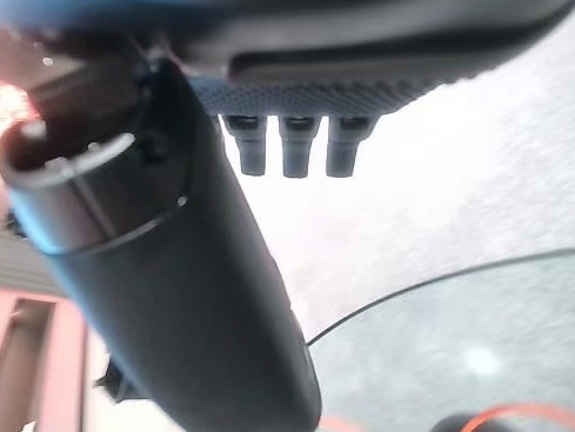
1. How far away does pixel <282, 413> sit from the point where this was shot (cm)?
about 8.7 centimetres
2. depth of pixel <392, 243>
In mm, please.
about 740 millimetres
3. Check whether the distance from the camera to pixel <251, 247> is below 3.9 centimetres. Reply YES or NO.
NO
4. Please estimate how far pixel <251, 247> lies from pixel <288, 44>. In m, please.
about 0.037 metres
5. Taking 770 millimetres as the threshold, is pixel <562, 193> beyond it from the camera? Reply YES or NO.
NO
